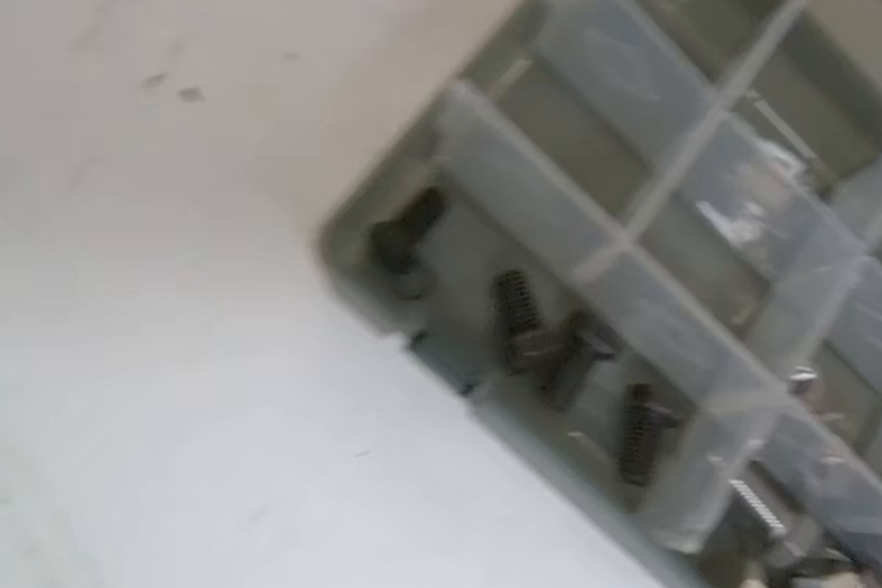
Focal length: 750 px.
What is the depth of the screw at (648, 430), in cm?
26.6
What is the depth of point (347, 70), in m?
0.284
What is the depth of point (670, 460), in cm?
28.4
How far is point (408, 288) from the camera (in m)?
0.276
